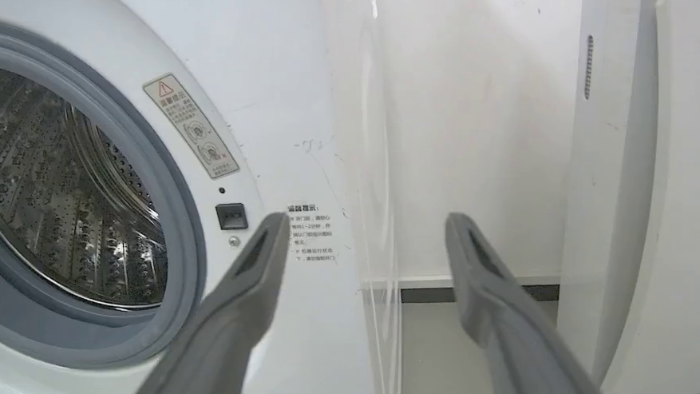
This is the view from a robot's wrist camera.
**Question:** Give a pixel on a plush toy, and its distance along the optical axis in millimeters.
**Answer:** not in view

**Question:** Depth estimate for pixel (322, 93), please. [millimeters] Digits only.
**Answer:** 248

